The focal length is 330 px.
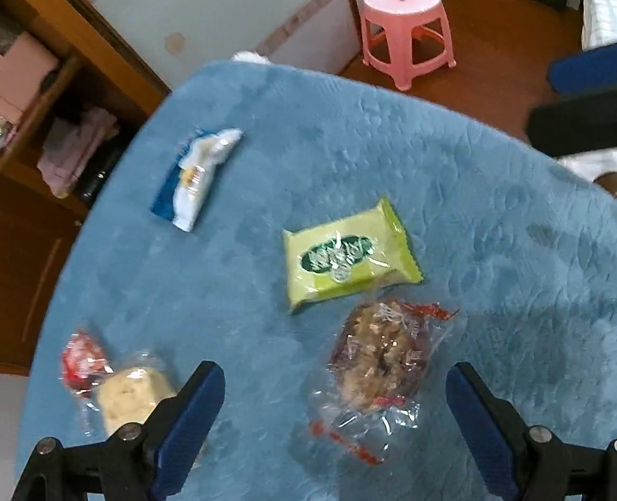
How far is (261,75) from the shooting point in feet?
0.83

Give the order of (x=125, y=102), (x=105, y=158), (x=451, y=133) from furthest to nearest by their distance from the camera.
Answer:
(x=105, y=158) → (x=125, y=102) → (x=451, y=133)

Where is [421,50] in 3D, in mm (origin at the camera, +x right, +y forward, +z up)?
(413, 1030, 783)

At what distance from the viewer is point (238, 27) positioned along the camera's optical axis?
26.41 inches

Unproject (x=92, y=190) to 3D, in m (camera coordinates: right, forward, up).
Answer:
(-0.617, 0.771, 0.184)

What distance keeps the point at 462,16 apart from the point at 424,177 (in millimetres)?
1521

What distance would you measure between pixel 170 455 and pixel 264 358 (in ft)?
0.36

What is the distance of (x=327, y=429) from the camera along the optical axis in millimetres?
152

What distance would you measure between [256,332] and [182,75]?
0.69 m

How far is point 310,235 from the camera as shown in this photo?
173 millimetres

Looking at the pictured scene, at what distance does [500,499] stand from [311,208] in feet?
0.66

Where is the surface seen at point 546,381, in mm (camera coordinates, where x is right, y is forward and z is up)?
(122, 124, -65)

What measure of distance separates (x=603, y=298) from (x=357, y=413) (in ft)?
0.50

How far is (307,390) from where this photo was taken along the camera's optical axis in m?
0.16

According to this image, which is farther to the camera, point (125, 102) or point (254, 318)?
point (125, 102)

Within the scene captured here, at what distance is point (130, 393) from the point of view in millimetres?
167

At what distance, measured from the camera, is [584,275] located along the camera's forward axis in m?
0.13

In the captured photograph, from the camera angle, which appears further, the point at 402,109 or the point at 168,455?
the point at 402,109

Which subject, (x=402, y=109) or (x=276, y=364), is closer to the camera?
(x=276, y=364)

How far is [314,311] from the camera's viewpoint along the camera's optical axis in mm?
174

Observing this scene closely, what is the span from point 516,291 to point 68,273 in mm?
367

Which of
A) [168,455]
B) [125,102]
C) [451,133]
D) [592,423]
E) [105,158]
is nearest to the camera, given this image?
[168,455]

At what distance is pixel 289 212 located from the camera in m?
0.20
